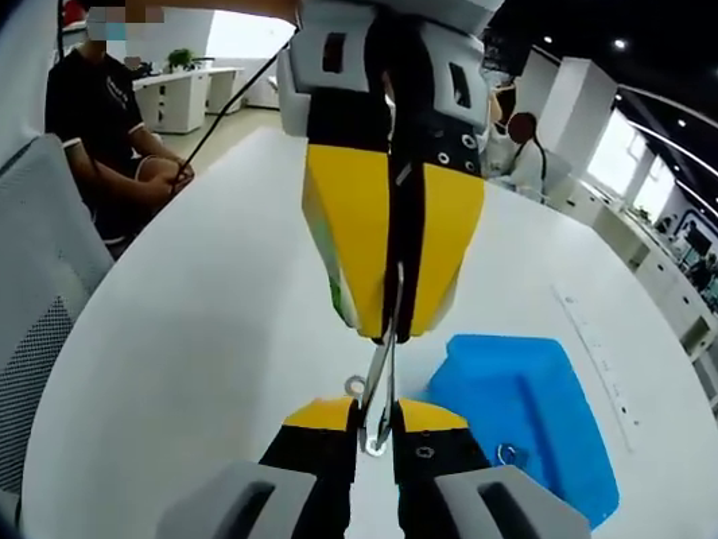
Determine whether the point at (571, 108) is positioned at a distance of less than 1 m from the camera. No
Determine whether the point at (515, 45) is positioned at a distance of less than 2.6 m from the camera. Yes
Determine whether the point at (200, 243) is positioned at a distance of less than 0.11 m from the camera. No
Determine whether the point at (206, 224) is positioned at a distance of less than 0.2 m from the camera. No
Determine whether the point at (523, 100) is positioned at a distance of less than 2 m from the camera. No
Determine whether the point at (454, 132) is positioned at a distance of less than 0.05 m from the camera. No
